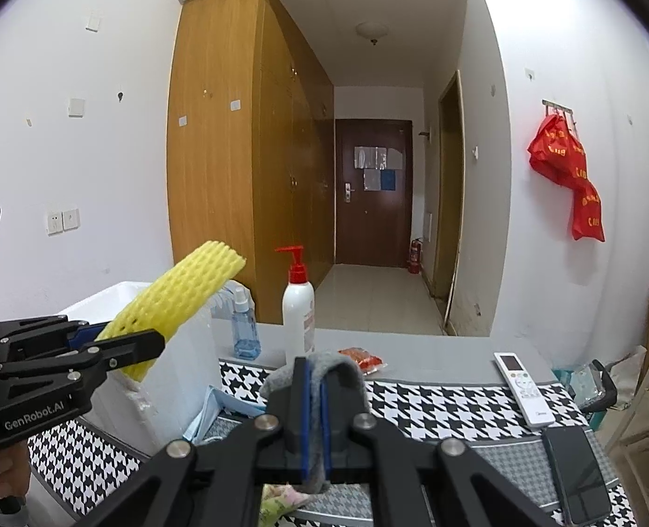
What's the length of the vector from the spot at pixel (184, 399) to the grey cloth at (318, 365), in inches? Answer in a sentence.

The segment joining the spot at pixel (184, 399) and the grey cloth at (318, 365) has a length of 10.8in.

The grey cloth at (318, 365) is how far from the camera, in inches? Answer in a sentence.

From the lens, the grey cloth at (318, 365) is about 4.2in away.

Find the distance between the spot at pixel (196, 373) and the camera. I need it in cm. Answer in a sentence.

The spot at pixel (196, 373) lies at roughly 32.0cm from the camera.

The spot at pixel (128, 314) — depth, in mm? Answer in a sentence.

Along the camera's viewing axis, the spot at pixel (128, 314) is 144mm out.

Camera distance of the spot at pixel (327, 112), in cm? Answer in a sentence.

The camera is separated from the spot at pixel (327, 112) by 319.5cm.

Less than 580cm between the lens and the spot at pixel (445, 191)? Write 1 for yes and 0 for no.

1

